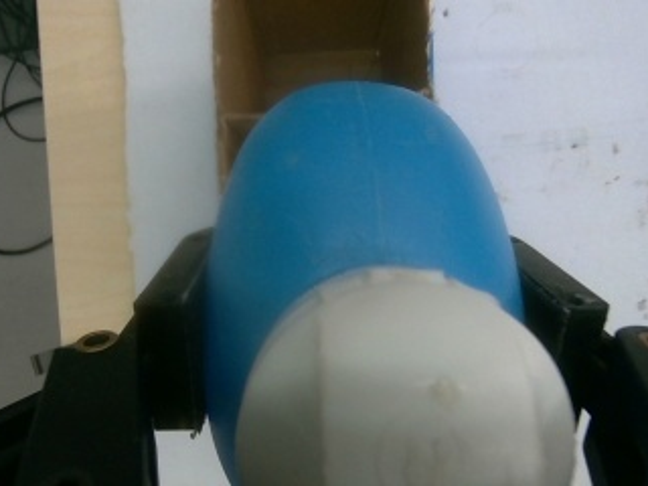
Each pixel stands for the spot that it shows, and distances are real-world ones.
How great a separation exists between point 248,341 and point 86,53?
1.396 ft

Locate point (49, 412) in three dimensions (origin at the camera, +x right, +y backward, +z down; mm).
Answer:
(-36, -56, 22)

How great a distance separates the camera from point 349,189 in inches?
2.98

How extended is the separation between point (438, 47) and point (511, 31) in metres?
0.059

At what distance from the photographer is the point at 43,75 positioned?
1.301 ft

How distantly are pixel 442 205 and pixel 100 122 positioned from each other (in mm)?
400

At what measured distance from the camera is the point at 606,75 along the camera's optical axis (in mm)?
358

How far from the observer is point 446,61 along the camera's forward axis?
1.187ft

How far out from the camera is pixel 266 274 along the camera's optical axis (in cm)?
7.3

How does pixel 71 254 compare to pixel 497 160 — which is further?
pixel 71 254

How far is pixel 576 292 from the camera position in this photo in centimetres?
8.0

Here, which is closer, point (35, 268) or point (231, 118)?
point (231, 118)

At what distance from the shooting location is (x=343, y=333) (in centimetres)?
5.7

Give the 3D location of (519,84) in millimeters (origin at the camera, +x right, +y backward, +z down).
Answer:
(157, -360, -128)

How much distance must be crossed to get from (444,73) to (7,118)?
1.184 meters

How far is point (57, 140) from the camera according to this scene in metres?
0.395

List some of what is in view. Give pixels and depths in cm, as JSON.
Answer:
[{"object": "white cap", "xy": [403, 391], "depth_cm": 5.3}, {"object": "bottle", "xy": [363, 203], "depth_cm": 7.4}]

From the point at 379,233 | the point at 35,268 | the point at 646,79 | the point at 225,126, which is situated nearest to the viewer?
the point at 379,233
